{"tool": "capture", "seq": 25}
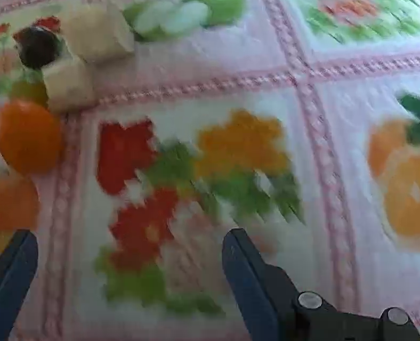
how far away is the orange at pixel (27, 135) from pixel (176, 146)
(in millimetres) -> 68 millimetres.
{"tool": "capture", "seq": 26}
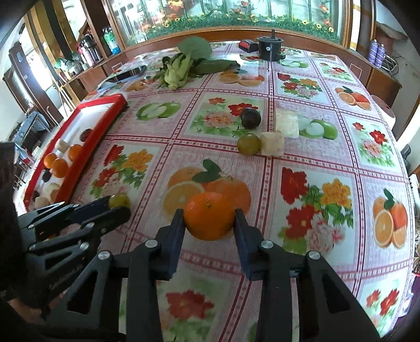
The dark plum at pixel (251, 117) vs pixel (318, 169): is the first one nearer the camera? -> Nope.
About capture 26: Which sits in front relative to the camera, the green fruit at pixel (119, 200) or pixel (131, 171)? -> The green fruit at pixel (119, 200).
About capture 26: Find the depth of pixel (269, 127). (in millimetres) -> 193 millimetres.
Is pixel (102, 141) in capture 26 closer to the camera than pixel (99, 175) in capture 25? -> Nope.
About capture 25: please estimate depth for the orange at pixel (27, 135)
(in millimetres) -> 127 millimetres.
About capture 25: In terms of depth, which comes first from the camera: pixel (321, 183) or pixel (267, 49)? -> Pixel (321, 183).
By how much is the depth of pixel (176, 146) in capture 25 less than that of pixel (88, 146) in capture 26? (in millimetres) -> 56 millimetres.
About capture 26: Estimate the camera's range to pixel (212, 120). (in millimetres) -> 212 millimetres.
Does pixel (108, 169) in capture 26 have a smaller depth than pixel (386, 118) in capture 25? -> Nope.
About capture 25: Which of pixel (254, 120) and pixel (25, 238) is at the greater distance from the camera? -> Pixel (254, 120).
